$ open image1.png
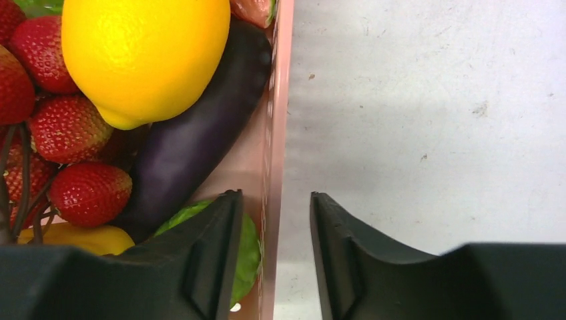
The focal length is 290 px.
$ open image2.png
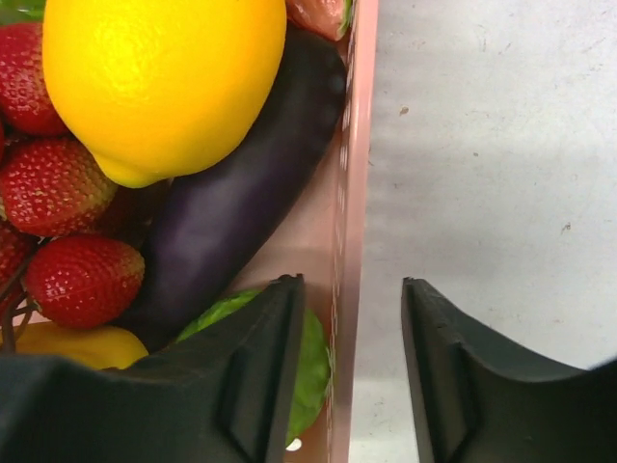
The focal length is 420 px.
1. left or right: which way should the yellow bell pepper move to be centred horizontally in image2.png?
Right
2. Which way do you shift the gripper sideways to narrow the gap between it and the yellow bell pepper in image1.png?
Left
